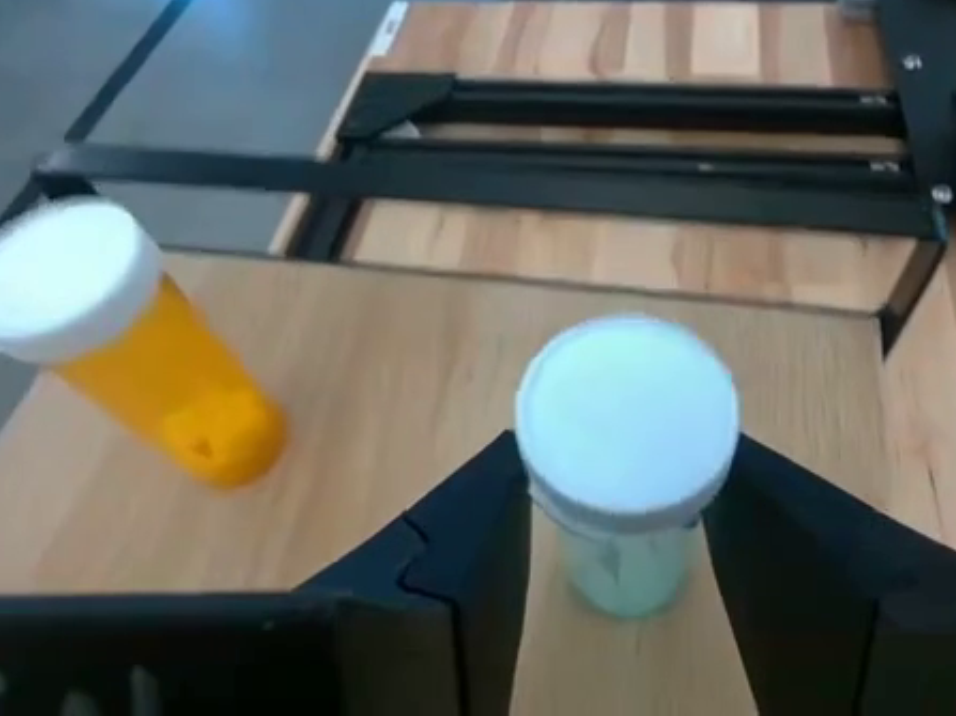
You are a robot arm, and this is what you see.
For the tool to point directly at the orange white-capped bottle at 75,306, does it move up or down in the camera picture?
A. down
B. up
B

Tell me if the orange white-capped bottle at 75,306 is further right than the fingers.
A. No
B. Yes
A

